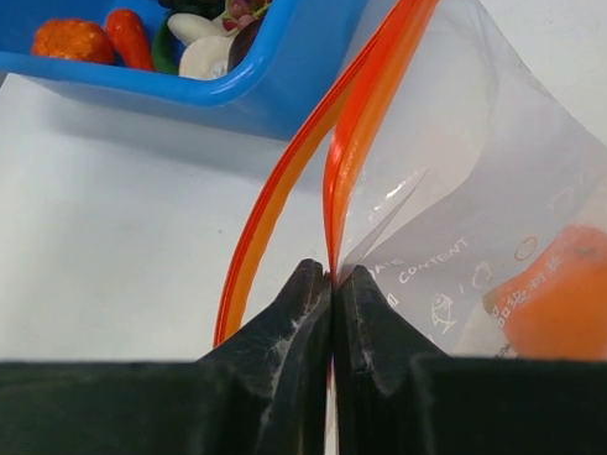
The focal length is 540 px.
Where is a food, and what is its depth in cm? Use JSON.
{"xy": [71, 37], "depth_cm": 52.6}
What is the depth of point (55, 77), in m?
0.395
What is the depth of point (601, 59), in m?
0.372
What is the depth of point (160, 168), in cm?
50.2
